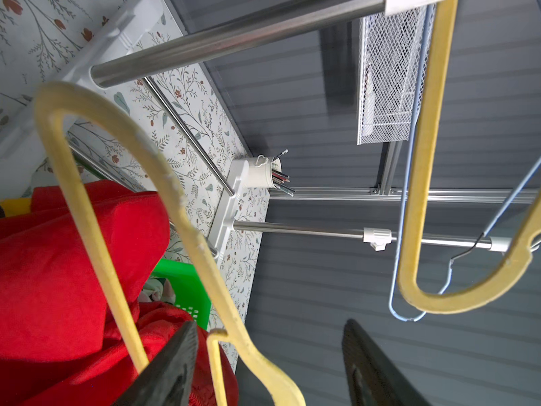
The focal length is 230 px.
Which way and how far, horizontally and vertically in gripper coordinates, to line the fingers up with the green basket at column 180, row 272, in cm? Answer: left by 13.5 cm, down by 15.8 cm
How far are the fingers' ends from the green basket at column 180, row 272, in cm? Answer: about 29.0 cm
